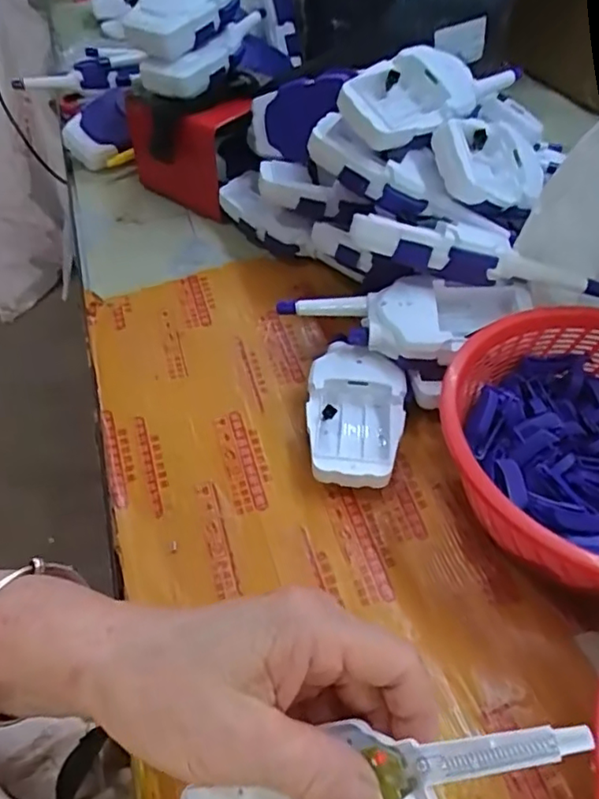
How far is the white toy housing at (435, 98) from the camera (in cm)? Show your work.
Opposite edges: (361, 139), (511, 70)
Physical size ~ 12.0 cm
Apparent size = sqrt((511 - 361)**2 + (139 - 70)**2) = 165 px
Focal length ~ 590 px
Distance = focal length * physical size / apparent size = 590 * 12.0 / 165 = 42.9 cm
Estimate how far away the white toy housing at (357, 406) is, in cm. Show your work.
Opposite edges: (354, 345), (354, 488)
Physical size ~ 9.5 cm
Apparent size = 488 - 345 = 143 px
Distance = focal length * physical size / apparent size = 590 * 9.5 / 143 = 39.2 cm
